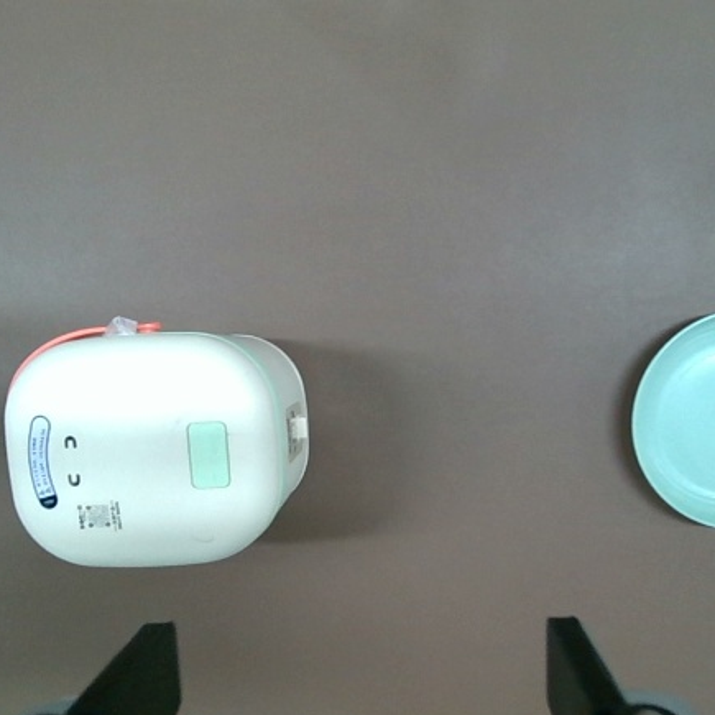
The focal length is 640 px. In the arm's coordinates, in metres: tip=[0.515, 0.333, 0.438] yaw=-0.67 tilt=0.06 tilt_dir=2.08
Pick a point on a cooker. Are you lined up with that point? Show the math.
Cooker: at (147, 447)
Where the gripper would land: (427, 402)
Gap right in the picture ≈ -0.179 m
Gap up in the picture ≈ -0.006 m
Picture right, in the arm's axes = (cos(yaw), sin(yaw)) = (cos(-0.67), sin(-0.67)) = (0.784, -0.621)
Picture up, in the arm's axes = (-sin(yaw), cos(yaw)) = (0.621, 0.784)
Move = gap right × picture right + gap up × picture up = -0.179 × (0.784, -0.621) + (-0.006) × (0.621, 0.784) = (-0.144, 0.106) m
Goal = tip + move = (0.515, 0.333) + (-0.144, 0.106) = (0.371, 0.439) m
Distance to move = √((-0.144)² + 0.106²) = 0.179 m
Lined up (within 0.02 m)? 0.179 ≥ 0.02, so no
